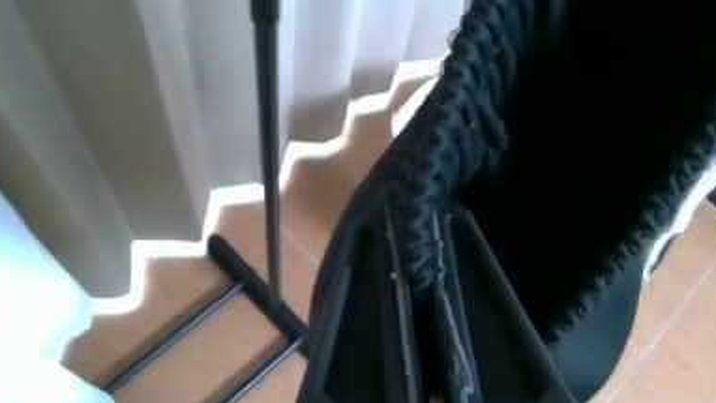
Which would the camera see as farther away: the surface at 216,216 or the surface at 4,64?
surface at 216,216

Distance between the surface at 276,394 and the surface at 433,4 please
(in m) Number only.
0.858

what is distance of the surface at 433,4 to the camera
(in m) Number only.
1.326

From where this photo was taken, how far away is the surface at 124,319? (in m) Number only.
1.139

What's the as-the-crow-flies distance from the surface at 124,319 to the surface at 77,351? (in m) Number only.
0.097

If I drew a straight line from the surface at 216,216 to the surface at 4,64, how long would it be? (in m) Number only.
0.634

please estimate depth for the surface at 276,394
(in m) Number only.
1.085

